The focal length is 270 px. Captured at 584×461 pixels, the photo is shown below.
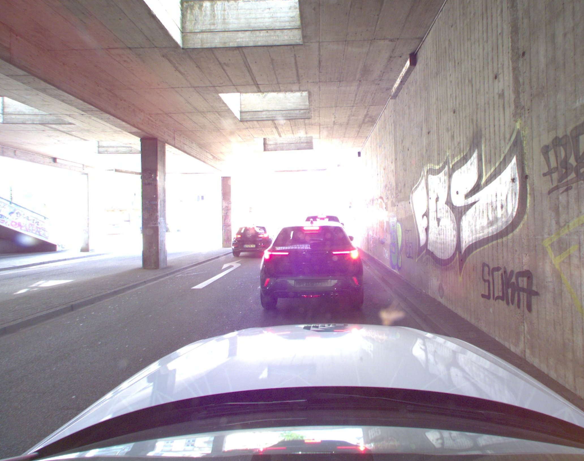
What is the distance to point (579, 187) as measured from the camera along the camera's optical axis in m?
1.92

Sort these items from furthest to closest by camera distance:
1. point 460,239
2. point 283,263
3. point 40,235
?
point 40,235
point 283,263
point 460,239

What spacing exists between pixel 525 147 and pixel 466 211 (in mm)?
1258

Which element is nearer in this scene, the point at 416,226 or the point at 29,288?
the point at 416,226

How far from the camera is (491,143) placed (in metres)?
2.93

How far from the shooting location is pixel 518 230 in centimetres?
258

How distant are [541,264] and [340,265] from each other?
2.58 meters

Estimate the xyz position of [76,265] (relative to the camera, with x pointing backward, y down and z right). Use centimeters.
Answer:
(-1199, 132, -836)

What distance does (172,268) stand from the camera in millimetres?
9218

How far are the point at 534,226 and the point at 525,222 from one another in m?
0.12

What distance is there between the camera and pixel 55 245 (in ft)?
56.7

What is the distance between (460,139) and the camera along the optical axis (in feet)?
12.0

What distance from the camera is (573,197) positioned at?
1965mm

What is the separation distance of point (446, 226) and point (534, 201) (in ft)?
5.96

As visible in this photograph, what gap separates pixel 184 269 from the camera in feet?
30.8

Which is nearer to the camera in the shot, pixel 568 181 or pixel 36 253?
pixel 568 181

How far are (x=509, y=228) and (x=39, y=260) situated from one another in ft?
58.1

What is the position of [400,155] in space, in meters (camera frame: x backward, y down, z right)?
(-6.52, -1.85, 2.76)

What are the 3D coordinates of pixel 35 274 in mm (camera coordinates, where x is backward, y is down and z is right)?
(-10073, 1379, -8237)

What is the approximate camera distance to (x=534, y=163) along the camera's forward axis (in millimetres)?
2338

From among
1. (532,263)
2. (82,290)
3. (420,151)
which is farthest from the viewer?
(82,290)

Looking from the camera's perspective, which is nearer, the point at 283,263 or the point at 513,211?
the point at 513,211

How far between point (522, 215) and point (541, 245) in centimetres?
37
